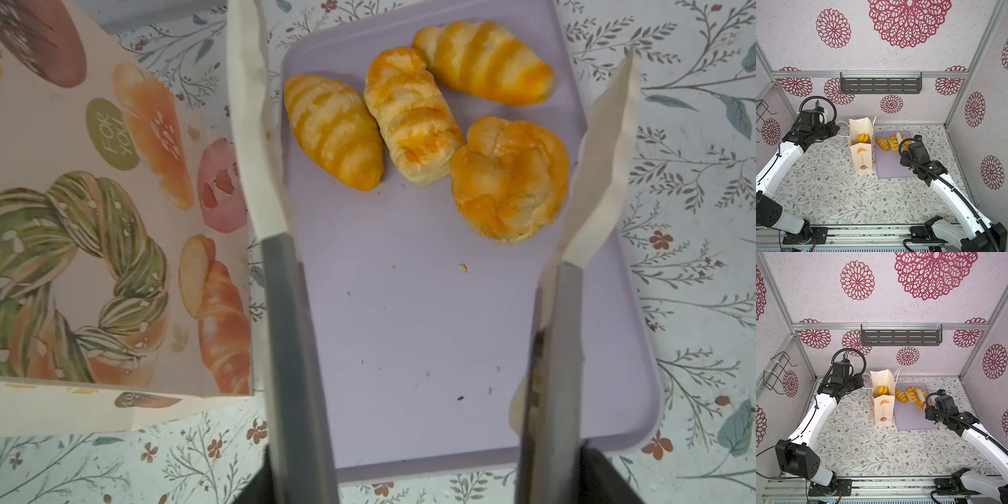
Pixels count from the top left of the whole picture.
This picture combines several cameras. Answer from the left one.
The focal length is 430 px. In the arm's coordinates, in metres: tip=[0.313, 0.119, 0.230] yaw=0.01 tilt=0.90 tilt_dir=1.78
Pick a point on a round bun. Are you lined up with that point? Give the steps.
Round bun: pixel (509, 178)
Spot straight below the gripper: (513, 441)
Offset right in the image ≈ 0.012 m
Offset up in the image ≈ 0.156 m
Image right, in the arm's axes = (cos(yaw), sin(yaw)) = (cos(0.01), sin(0.01)) = (1.000, 0.010)
Image up, in the arm's axes = (-sin(yaw), cos(yaw)) = (-0.010, 1.000)
Move = offset right · image right + offset up · image up = 0.012 · (1.000, 0.010) + 0.156 · (-0.010, 1.000) = (0.010, 0.156) m
Target = tip + move = (0.313, 0.119) + (0.010, 0.156) = (0.323, 0.275) m
Length of the move = √(0.010² + 0.156²) = 0.156 m
Lined up (within 0.02 m)? 0.156 ≥ 0.02, so no
